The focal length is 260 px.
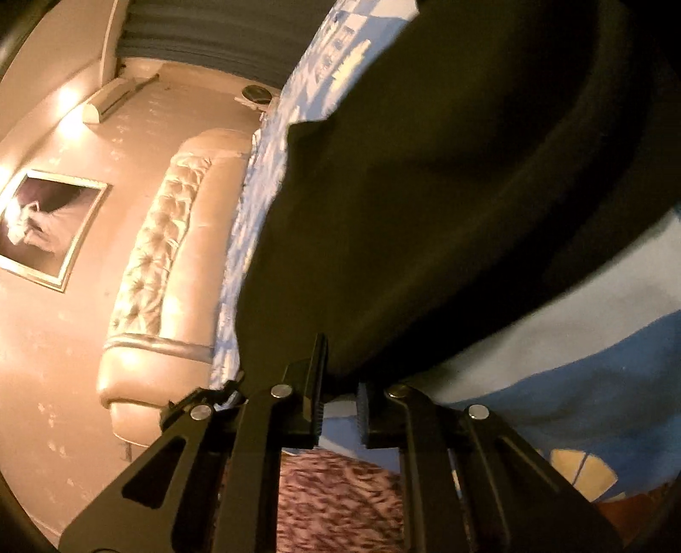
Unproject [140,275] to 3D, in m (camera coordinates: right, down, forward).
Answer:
(-0.986, -0.001, 1.016)

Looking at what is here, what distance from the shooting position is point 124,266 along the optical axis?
46.62 inches

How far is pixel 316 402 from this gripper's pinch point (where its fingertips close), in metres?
0.056

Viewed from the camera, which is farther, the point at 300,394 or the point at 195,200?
the point at 195,200

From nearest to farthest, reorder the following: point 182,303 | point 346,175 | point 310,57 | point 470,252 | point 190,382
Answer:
point 470,252 → point 346,175 → point 310,57 → point 190,382 → point 182,303

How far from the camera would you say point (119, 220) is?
1.263m

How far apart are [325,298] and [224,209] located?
4.451 ft

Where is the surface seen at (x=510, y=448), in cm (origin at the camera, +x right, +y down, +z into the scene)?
(4.4, 4.5, 4.6)

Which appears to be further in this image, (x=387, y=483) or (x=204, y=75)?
(x=204, y=75)

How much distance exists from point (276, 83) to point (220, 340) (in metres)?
2.862

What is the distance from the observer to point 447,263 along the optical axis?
3.15 inches

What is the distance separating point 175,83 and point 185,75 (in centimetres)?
15.9

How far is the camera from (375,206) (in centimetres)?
13.0

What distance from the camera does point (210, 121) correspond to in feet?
6.521

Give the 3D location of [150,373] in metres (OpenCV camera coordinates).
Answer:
(-0.765, 0.395, 0.797)

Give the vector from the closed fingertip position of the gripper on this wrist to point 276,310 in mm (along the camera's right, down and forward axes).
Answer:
(-59, -5, 99)

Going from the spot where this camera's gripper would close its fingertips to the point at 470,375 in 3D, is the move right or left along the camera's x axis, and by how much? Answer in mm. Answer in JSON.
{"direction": "right", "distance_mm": 45}

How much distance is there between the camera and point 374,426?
6.6 centimetres

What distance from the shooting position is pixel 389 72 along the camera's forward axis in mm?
126

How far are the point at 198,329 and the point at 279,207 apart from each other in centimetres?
95.2

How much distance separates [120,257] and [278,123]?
125.5cm

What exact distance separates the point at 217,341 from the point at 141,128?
2.231 meters

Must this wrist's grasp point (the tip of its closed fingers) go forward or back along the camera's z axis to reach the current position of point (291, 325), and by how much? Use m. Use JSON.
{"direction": "forward", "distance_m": 0.068}

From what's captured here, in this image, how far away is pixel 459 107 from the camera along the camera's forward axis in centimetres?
8.0

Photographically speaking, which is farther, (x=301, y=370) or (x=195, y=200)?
(x=195, y=200)

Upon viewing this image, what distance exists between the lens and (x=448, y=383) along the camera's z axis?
8.7 cm

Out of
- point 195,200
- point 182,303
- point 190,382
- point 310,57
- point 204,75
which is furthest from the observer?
point 204,75
